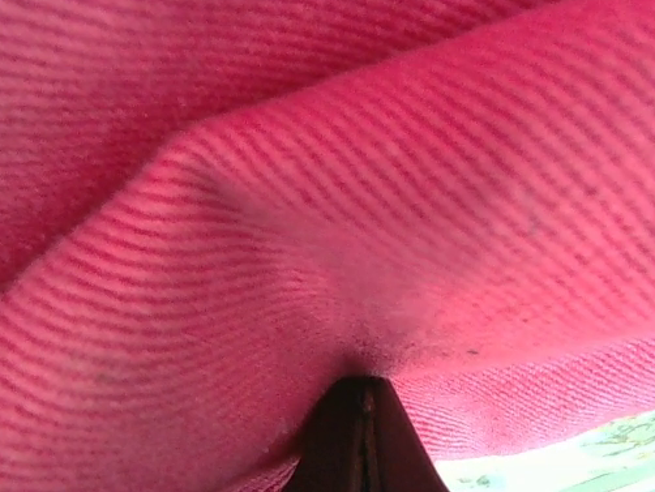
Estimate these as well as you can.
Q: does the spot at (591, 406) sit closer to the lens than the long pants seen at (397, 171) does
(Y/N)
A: N
